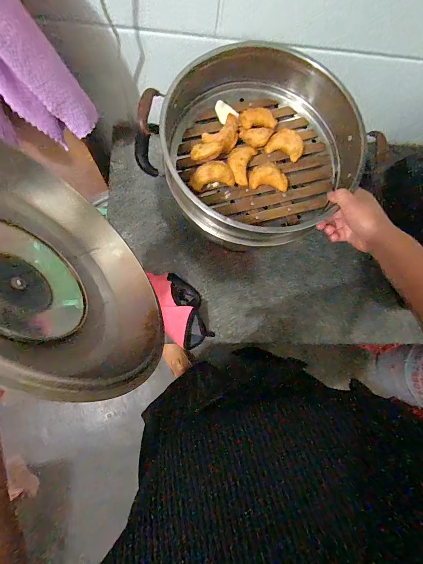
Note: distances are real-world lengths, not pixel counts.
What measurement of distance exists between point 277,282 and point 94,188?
61.3cm

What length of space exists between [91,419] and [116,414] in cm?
11.0

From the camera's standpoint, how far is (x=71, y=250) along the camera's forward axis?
1.294 feet

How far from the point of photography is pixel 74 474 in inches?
47.39

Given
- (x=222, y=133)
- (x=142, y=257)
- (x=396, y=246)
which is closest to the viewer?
(x=396, y=246)

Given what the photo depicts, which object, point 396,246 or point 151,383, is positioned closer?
point 396,246

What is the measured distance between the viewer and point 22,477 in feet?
3.73

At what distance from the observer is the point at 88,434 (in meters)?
1.27

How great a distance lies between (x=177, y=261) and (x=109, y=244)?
27.3cm

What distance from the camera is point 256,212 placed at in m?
0.53

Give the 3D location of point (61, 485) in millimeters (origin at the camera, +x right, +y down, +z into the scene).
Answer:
(-628, 855, 1175)

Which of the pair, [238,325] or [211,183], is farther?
[238,325]

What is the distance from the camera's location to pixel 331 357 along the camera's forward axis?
660mm

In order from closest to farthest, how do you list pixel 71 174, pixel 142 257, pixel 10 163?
1. pixel 10 163
2. pixel 142 257
3. pixel 71 174

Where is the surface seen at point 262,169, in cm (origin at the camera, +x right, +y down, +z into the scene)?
(9.0, -19.7, 49.1)

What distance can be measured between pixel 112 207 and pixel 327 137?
50.8 cm

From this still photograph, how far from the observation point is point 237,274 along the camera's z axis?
0.70 metres

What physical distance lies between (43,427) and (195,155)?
1.32m

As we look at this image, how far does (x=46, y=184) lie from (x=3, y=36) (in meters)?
0.20

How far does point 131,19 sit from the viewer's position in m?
0.50

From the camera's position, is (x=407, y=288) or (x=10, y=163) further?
(x=407, y=288)

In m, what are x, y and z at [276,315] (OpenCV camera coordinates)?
(0.166, 0.085, 0.715)

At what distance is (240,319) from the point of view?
2.295 feet
